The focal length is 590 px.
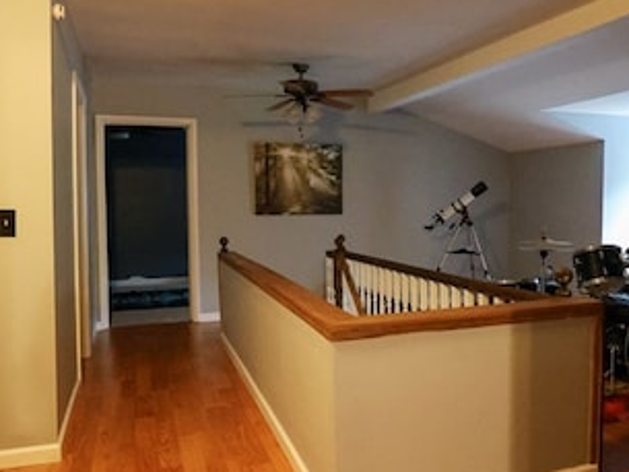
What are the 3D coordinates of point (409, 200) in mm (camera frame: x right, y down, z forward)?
(1042, -380, 6267)

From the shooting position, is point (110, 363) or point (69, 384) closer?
point (69, 384)

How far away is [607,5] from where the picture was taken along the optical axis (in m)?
2.88

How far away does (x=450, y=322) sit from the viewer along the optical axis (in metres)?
1.98

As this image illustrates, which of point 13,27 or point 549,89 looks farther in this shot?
point 549,89

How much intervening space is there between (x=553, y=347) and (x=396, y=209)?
414 cm

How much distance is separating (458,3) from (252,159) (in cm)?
299

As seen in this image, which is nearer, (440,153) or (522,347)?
(522,347)

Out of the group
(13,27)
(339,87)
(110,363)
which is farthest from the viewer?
(339,87)

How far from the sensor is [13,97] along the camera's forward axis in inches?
97.3

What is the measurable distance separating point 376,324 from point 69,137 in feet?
7.76

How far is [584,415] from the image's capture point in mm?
2224

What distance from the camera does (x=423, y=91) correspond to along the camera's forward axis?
4.83 meters

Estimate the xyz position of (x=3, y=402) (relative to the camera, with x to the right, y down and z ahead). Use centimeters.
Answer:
(-128, 69, 256)

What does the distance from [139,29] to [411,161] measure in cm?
336

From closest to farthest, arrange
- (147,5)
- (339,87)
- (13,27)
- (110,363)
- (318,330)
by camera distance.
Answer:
(318,330) → (13,27) → (147,5) → (110,363) → (339,87)

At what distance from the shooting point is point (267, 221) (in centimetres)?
581

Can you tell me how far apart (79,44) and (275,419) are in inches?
110

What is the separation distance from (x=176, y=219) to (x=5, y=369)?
6.10m

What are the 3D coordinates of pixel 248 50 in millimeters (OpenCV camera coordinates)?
(-445, -1300, 4156)

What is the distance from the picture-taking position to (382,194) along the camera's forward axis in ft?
20.2

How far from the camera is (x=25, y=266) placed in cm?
253

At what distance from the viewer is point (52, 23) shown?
2.59m
